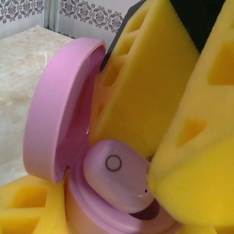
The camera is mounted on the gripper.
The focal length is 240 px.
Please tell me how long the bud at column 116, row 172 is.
2.1 centimetres

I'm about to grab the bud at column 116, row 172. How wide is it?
1.5 centimetres

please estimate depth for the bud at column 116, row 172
6.1 centimetres

